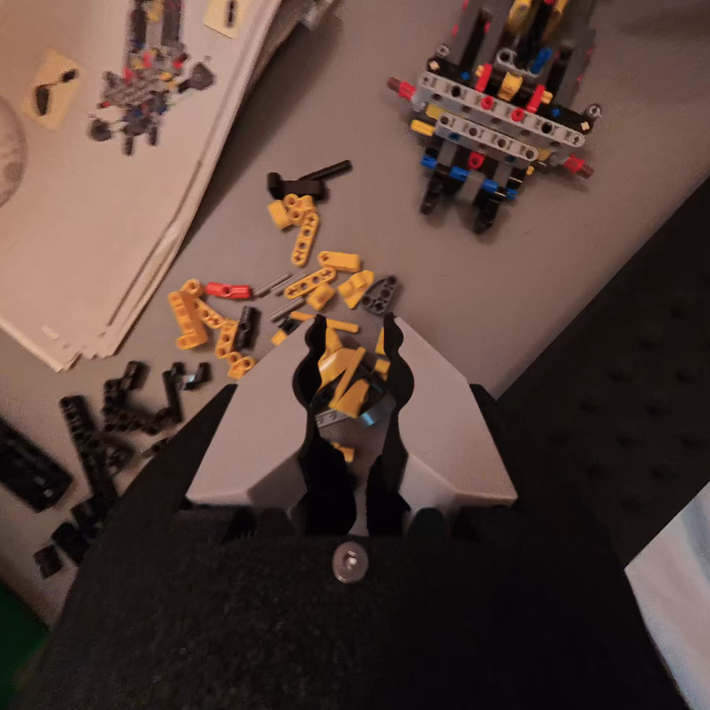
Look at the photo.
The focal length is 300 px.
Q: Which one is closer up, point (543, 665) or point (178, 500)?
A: The closer one is point (543, 665).
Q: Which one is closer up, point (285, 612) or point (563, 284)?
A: The closer one is point (285, 612).
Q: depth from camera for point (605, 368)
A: 0.148 m or so.
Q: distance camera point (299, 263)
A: Depth: 0.173 m.
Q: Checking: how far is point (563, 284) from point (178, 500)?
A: Roughly 0.202 m in a straight line.
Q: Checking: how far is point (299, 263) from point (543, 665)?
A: Just about 0.173 m.
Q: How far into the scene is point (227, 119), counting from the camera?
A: Depth: 0.160 m.
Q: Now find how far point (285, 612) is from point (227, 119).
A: Straight line: 0.209 m.
